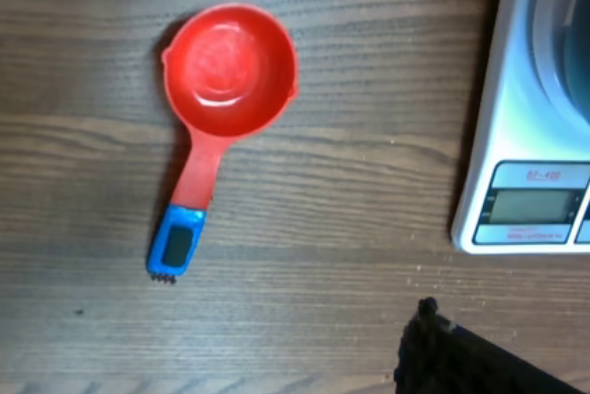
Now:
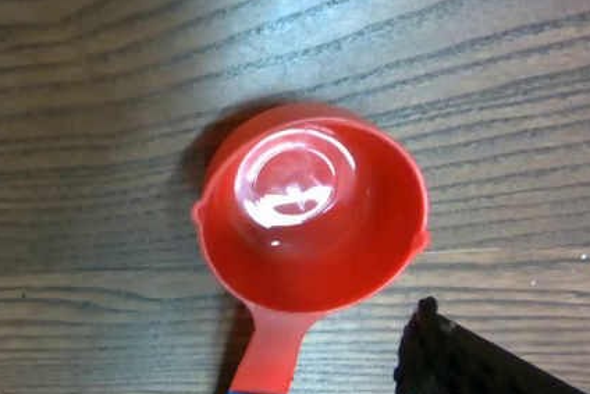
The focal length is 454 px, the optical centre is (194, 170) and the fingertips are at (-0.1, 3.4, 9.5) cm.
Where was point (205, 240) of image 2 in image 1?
[167, 75]
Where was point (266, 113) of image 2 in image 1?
[211, 8]
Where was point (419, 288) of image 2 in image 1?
[295, 153]
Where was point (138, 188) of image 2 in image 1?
[122, 59]
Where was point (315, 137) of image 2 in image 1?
[237, 32]
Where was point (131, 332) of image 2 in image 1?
[103, 167]
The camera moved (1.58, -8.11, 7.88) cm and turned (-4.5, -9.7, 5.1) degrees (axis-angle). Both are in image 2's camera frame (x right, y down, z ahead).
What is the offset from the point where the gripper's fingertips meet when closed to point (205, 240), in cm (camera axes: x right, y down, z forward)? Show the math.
Match in image 1: (167, 75)
Lens distortion: small
Without the rotation = (167, 75) rotated by (4.5, 9.7, -5.1) degrees = (234, 36)
Shift in y = 36 - 240 = -204 px
Pixels from centre = 36 - 170 = -134 px
Depth = (focal length * move down - pixels from centre * move ahead) / shift = (454 * (-8.11) - (-134) * 7.88) / (-204) = (-3681.94 - (-1055.92)) / (-204) = -2626.02 / (-204) = 12.9 cm
Right of the camera = (x - centre x) * depth / focal length = (205 - 194) * 12.9 / 454 = 0.3 cm
Down from the camera = (y - centre y) * depth / focal length = (240 - 170) * 12.9 / 454 = 2.0 cm
Offset = (right, down, depth) - fingertips = (0.3, 2.0, 12.9) - (-0.1, 3.4, 9.5) = (0.4, -1.4, 3.4) cm
Between the fingers? no
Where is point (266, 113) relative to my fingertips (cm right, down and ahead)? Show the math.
Match in image 1: (211, 8)
Lens distortion: small
Without the rotation = (211, 8) rotated by (4.5, 9.7, -5.1) degrees = (274, -41)
Shift in y = -41 - 113 = -154 px
Pixels from centre = -41 - 170 = -211 px
Depth = (focal length * move down - pixels from centre * move ahead) / shift = (454 * (-8.11) - (-211) * 7.88) / (-154) = (-3681.94 - (-1662.68)) / (-154) = -2019.26 / (-154) = 13.1 cm
Right of the camera = (x - centre x) * depth / focal length = (266 - 194) * 13.1 / 454 = 2.1 cm
Down from the camera = (y - centre y) * depth / focal length = (113 - 170) * 13.1 / 454 = -1.6 cm
Offset = (right, down, depth) - fingertips = (2.1, -1.6, 13.1) - (-0.1, 3.4, 9.5) = (2.2, -5.0, 3.6) cm
Between the fingers? no
